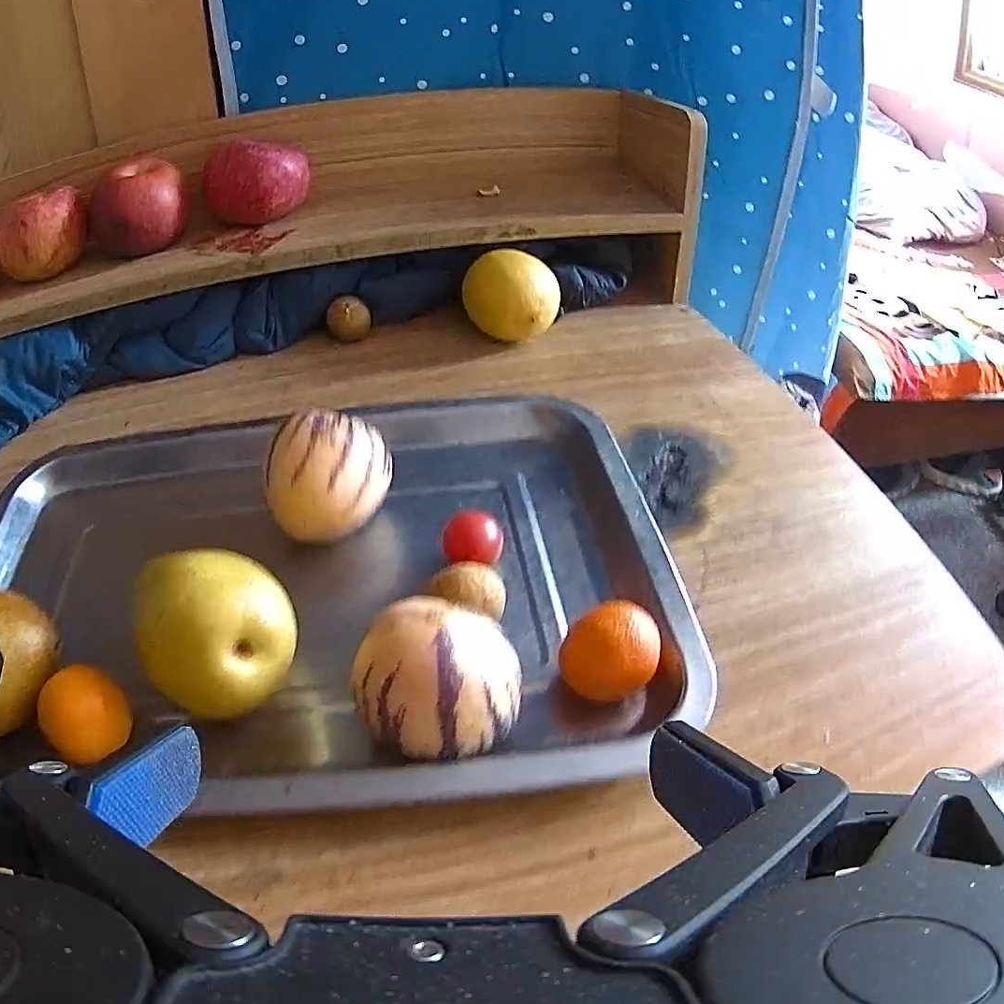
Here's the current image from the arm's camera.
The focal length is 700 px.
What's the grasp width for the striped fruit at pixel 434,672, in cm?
5.1 cm
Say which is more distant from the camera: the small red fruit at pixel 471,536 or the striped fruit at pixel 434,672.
the small red fruit
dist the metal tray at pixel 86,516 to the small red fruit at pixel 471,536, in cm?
19.3 cm
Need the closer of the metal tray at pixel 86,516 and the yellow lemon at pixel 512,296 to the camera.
the metal tray
